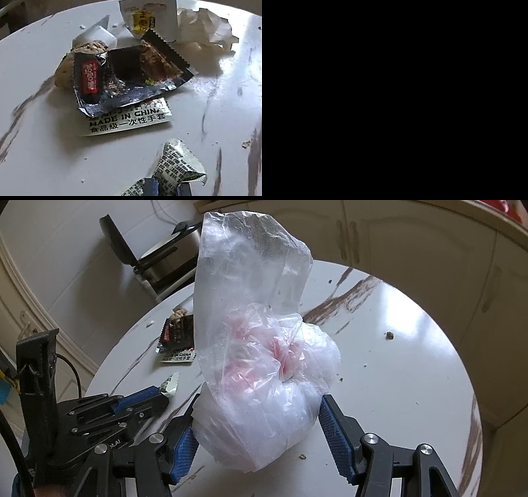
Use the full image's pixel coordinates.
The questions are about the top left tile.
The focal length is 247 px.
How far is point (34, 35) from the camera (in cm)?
24.9
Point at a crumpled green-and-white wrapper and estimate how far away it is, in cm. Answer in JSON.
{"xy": [181, 165], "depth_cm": 13.3}
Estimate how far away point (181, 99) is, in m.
0.194
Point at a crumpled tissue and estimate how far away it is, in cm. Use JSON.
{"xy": [205, 30], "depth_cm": 23.5}
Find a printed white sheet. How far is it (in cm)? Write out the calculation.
Pixel: (126, 120)
Endpoints: (87, 126), (169, 108)
Span in the image = √((169 - 87)² + (126 - 108)²) = 84 px
Physical span ≈ 6.1 cm
Distance from the camera = focal length × physical span / span in the image = 247 × 6.1 / 84 = 17.9 cm
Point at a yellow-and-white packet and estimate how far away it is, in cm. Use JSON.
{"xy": [151, 17], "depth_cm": 22.5}
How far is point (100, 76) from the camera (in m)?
0.173
